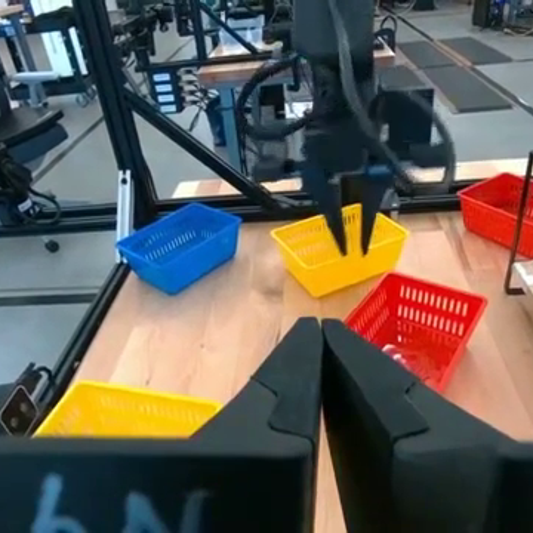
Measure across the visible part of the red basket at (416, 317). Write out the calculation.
True span ~ 11.3 cm
Opposite edges: (368, 295), (463, 345)
Apparent span = sqrt((463 - 368)**2 + (345 - 295)**2) = 107 px
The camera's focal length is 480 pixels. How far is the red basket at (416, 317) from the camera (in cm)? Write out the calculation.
Depth = focal length * true span / apparent span = 480 * 11.3 / 107 = 50.7 cm
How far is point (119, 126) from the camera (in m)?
0.761
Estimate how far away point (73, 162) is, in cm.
375.7
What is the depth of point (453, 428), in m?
0.061
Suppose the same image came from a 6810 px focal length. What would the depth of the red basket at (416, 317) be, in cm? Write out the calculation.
Depth = focal length * true span / apparent span = 6810 * 11.3 / 107 = 719.2 cm
